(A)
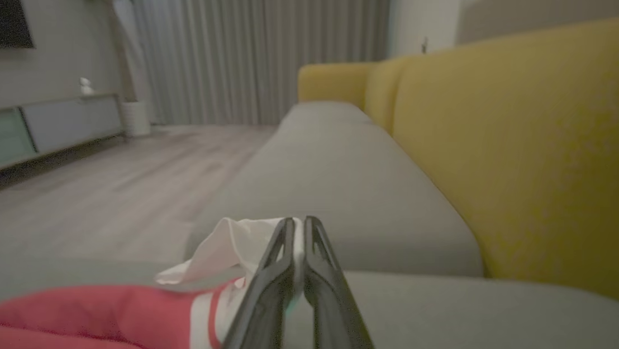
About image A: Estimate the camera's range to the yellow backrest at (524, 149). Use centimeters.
45 cm

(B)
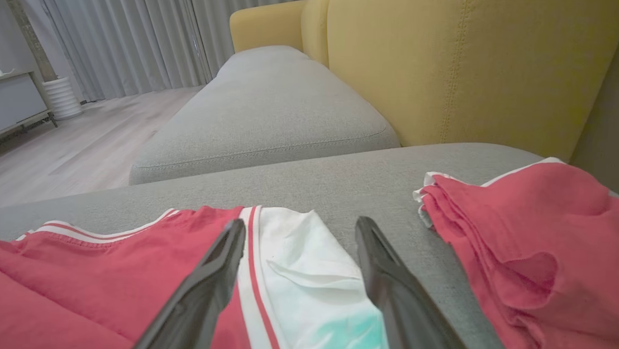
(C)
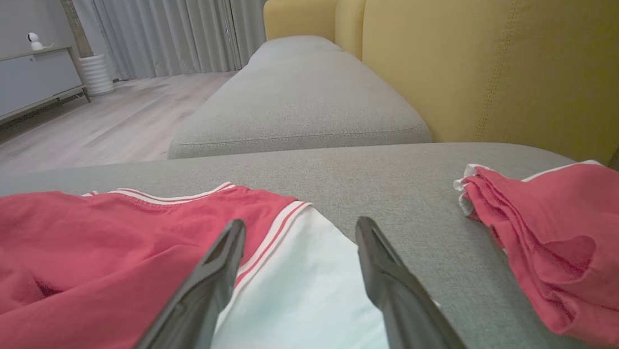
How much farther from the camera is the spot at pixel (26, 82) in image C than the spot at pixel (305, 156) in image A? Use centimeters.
104 cm

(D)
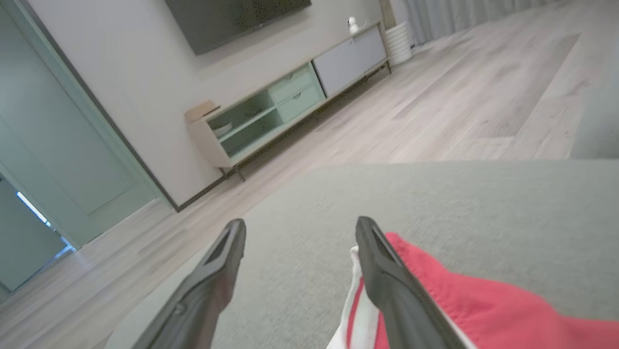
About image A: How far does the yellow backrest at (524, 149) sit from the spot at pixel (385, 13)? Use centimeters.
313 cm

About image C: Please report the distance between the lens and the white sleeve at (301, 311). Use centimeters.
15 cm

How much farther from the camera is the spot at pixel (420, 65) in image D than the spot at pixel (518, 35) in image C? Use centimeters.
217 cm

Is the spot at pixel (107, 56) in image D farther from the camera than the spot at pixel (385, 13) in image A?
no

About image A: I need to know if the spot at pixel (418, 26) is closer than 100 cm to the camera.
no

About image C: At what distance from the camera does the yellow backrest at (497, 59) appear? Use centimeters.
47 cm

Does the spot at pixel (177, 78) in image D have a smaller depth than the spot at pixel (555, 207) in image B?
no

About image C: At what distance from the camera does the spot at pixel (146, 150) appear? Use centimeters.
140 cm

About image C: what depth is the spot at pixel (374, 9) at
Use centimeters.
119 cm

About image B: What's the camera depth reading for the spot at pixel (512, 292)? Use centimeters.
13 cm

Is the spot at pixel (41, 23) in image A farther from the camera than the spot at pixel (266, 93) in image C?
yes

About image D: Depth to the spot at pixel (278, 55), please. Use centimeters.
241 cm

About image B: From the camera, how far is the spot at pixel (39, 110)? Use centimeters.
220 cm

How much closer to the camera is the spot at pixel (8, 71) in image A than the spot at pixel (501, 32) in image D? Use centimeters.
52 cm

